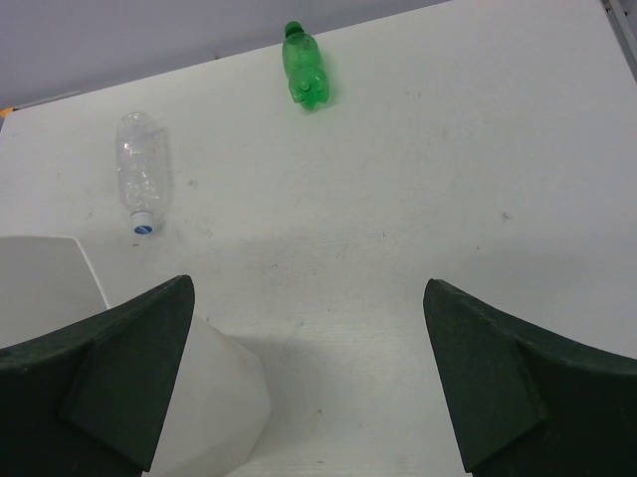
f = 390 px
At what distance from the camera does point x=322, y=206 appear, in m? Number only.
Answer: 0.533
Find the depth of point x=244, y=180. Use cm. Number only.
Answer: 58.7
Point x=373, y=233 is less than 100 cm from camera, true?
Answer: Yes.
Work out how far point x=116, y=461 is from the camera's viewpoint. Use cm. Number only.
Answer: 9.3
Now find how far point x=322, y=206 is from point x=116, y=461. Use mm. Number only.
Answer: 454
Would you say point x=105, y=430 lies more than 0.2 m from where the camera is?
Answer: No.
